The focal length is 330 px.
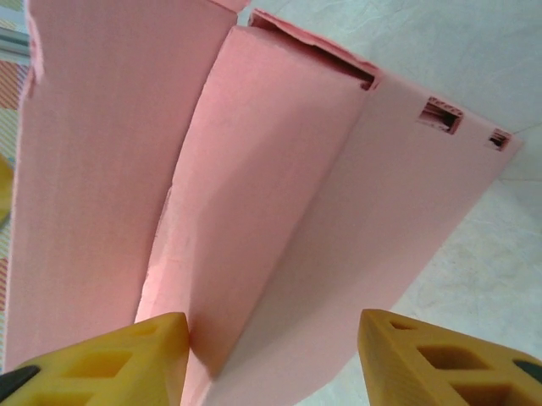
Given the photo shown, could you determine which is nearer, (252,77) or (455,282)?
(252,77)

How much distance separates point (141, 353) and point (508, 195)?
0.132 meters

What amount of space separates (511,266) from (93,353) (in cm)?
13.8

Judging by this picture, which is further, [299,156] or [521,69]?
[521,69]

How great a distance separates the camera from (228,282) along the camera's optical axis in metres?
0.080

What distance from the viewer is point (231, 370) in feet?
0.287

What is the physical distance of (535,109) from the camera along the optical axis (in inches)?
4.59

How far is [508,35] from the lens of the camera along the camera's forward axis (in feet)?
0.401

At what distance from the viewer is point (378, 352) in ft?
0.253

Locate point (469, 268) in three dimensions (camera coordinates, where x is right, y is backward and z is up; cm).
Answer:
(8.1, -13.2, -2.6)

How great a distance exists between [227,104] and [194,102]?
12 mm

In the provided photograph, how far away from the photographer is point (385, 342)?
0.072m

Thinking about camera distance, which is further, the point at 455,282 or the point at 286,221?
the point at 455,282

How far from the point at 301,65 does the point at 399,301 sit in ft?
0.423

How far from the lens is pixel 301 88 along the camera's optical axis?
0.063m

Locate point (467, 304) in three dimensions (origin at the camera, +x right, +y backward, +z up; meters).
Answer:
(0.081, -0.133, -0.041)

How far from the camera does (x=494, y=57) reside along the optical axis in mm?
125

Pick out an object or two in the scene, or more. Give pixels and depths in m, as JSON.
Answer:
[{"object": "box", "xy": [280, 211], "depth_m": 0.068}]
